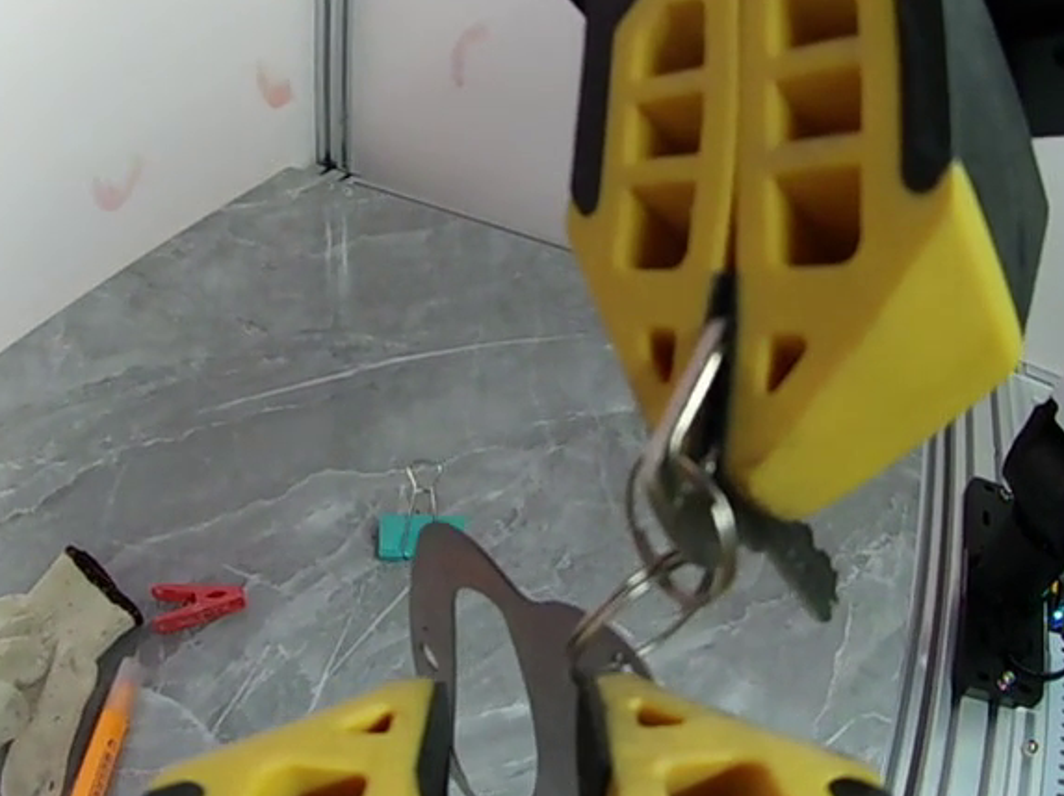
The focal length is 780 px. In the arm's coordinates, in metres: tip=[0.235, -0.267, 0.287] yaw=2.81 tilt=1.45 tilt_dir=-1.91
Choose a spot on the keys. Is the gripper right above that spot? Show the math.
Keys: pixel (686, 500)
Spot straight below the gripper: below the image
Gap right in the image ~ 0.012 m
Gap up in the image ~ 0.007 m
Image right, in the arm's axes = (cos(yaw), sin(yaw)) = (cos(2.81), sin(2.81)) = (-0.946, 0.326)
Image up, in the arm's axes = (-sin(yaw), cos(yaw)) = (-0.326, -0.946)
Move = gap right * image right + gap up * image up = 0.012 * (-0.946, 0.326) + 0.007 * (-0.326, -0.946) = (-0.014, -0.003) m
Goal = tip + move = (0.235, -0.267) + (-0.014, -0.003) = (0.221, -0.270) m
Length of the move = sqrt((-0.014)**2 + (-0.003)**2) = 0.014 m
Lined up (within 0.02 m)? 0.014 < 0.02, so yes
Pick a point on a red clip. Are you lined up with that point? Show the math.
Red clip: pixel (197, 603)
Spot straight below the gripper: below the image
Gap right in the image ~ -0.158 m
Gap up in the image ~ 0.179 m
Image right, in the arm's axes = (cos(yaw), sin(yaw)) = (cos(2.81), sin(2.81)) = (-0.946, 0.326)
Image up, in the arm's axes = (-sin(yaw), cos(yaw)) = (-0.326, -0.946)
Move = gap right * image right + gap up * image up = -0.158 * (-0.946, 0.326) + 0.179 * (-0.326, -0.946) = (0.091, -0.221) m
Goal = tip + move = (0.235, -0.267) + (0.091, -0.221) = (0.326, -0.488) m
Length of the move = sqrt(0.091**2 + (-0.221)**2) = 0.239 m
Lined up (within 0.02 m)? 0.239 >= 0.02, so no
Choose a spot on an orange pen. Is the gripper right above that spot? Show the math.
Orange pen: pixel (93, 759)
Spot straight below the gripper: below the image
Gap right in the image ~ -0.191 m
Gap up in the image ~ 0.070 m
Image right, in the arm's axes = (cos(yaw), sin(yaw)) = (cos(2.81), sin(2.81)) = (-0.946, 0.326)
Image up, in the arm's axes = (-sin(yaw), cos(yaw)) = (-0.326, -0.946)
Move = gap right * image right + gap up * image up = -0.191 * (-0.946, 0.326) + 0.070 * (-0.326, -0.946) = (0.158, -0.128) m
Goal = tip + move = (0.235, -0.267) + (0.158, -0.128) = (0.393, -0.395) m
Length of the move = sqrt(0.158**2 + (-0.128)**2) = 0.203 m
Lined up (within 0.02 m)? 0.203 >= 0.02, so no
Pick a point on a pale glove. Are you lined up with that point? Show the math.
Pale glove: pixel (0, 646)
Spot straight below the gripper: below the image
Gap right in the image ~ -0.253 m
Gap up in the image ~ 0.109 m
Image right, in the arm's axes = (cos(yaw), sin(yaw)) = (cos(2.81), sin(2.81)) = (-0.946, 0.326)
Image up, in the arm's axes = (-sin(yaw), cos(yaw)) = (-0.326, -0.946)
Move = gap right * image right + gap up * image up = -0.253 * (-0.946, 0.326) + 0.109 * (-0.326, -0.946) = (0.204, -0.186) m
Goal = tip + move = (0.235, -0.267) + (0.204, -0.186) = (0.439, -0.453) m
Length of the move = sqrt(0.204**2 + (-0.186)**2) = 0.276 m
Lined up (within 0.02 m)? 0.276 >= 0.02, so no
